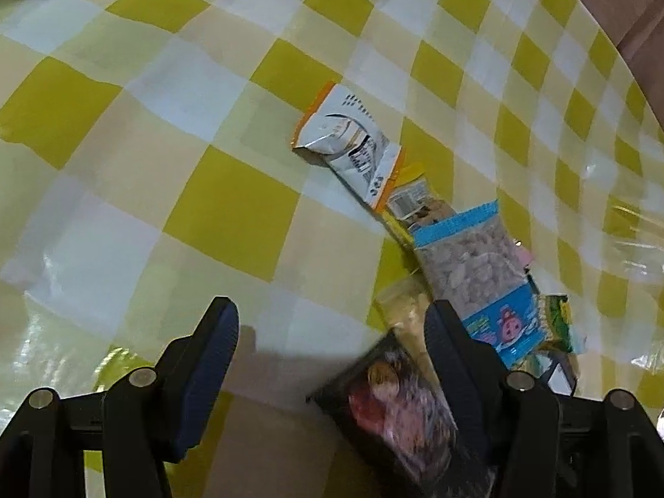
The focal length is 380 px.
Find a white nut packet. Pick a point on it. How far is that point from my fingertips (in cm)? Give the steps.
Where the fingertips would meet: pixel (329, 305), depth ~ 13.1 cm
White nut packet: pixel (337, 129), depth ~ 20.8 cm
Forward = object depth - fingertip depth = 20.8 - 13.1 = 7.7 cm
Right of the fingertips ~ 0.5 cm
Down from the fingertips ~ -7.8 cm
Straight-line distance = sqrt(forward**2 + right**2 + down**2) = sqrt(7.7**2 + 0.5**2 + (-7.8)**2) = 11.0 cm
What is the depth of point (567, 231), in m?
0.37
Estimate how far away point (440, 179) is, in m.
0.28
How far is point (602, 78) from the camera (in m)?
0.41
